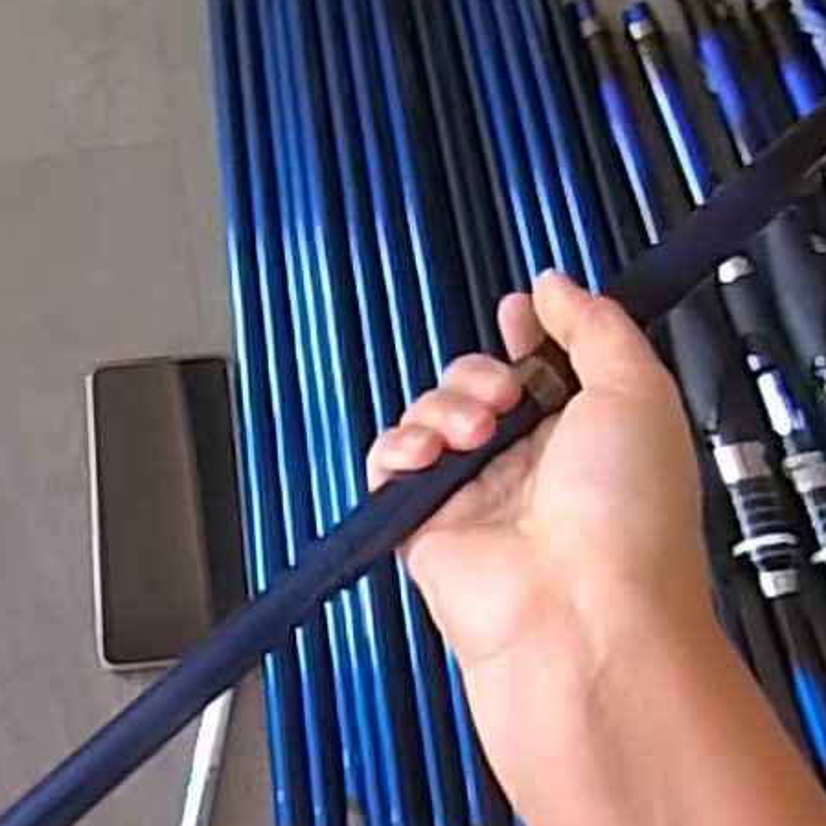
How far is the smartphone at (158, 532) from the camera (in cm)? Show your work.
Edge pixels: (158, 356), (170, 664)
Actual span across the line of sight ≈ 15.3 cm
Apparent span = sqrt((170 - 158)^2 + (664 - 356)^2) = 308 px
Focal length ≈ 1230 px
Depth = focal length * actual span / apparent span = 1230 * 15.3 / 308 = 61.1 cm
